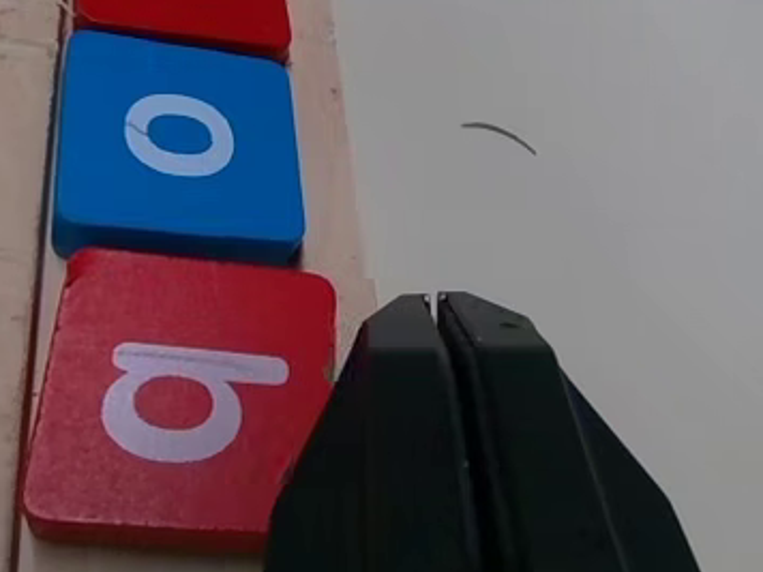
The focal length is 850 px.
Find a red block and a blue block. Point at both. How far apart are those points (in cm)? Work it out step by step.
Red block: pixel (183, 399), depth ~ 9.0 cm
Blue block: pixel (178, 159), depth ~ 10.3 cm
Difference across the image ~ 2.7 cm
Depth difference = 10.3 - 9.0 = 1.3 cm
Distance = sqrt(difference across the image**2 + depth difference**2) = sqrt(2.7**2 + 1.3**2) = 3.0 cm
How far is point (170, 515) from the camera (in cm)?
8.3
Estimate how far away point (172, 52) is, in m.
0.114
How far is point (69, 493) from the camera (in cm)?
8.1
